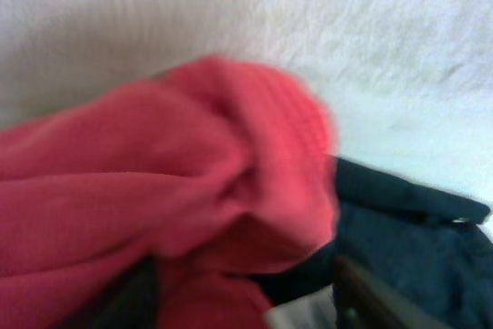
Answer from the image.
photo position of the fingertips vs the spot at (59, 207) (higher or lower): lower
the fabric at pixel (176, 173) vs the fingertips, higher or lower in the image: higher
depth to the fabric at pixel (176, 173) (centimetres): 8
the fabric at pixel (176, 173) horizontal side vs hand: left
